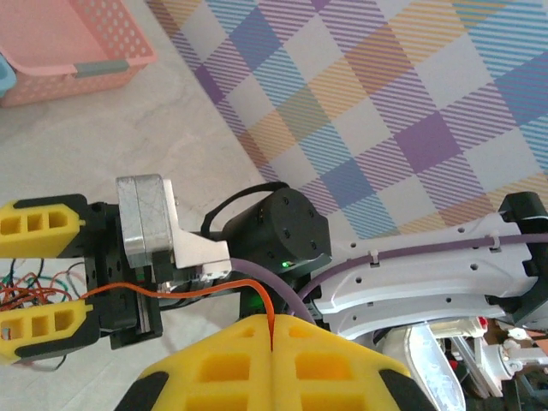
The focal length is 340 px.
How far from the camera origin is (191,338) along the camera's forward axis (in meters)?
0.452

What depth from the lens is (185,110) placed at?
621mm

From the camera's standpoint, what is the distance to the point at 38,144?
405 millimetres

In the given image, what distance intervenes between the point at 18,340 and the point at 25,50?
1.397 feet

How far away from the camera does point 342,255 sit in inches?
12.22

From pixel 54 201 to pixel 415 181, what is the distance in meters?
0.616

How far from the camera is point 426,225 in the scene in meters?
0.683

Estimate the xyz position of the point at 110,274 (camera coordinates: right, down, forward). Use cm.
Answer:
(-10.4, 4.4, 21.9)

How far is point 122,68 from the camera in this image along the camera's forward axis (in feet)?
1.452

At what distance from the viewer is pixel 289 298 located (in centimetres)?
19.0

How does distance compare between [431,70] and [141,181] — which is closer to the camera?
[141,181]

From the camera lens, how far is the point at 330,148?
0.702 meters

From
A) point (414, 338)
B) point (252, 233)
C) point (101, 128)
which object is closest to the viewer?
point (252, 233)

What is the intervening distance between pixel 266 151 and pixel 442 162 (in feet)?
1.187

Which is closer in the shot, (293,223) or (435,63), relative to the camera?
(293,223)

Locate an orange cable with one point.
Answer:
(198, 292)

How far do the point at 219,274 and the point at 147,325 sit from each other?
64 mm

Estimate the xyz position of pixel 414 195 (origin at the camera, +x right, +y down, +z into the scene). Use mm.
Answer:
(290, -22, 667)
